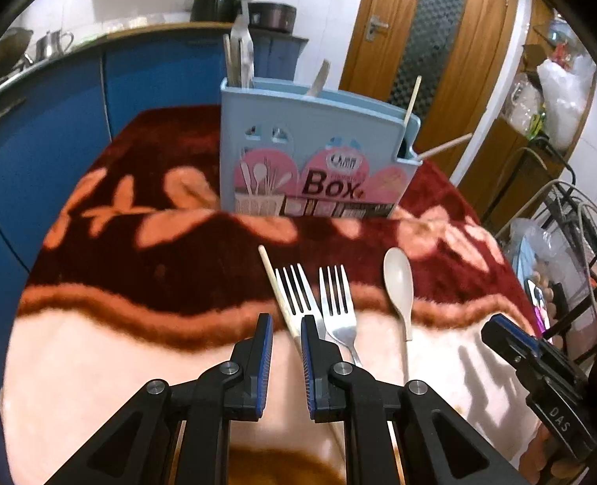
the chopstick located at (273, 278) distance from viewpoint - 0.16 m
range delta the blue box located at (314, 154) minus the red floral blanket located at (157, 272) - 0.03 m
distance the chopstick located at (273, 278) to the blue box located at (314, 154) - 0.10 m
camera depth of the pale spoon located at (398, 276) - 0.18 m
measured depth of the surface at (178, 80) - 0.57 m
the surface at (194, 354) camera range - 0.12 m
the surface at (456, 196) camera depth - 0.33 m
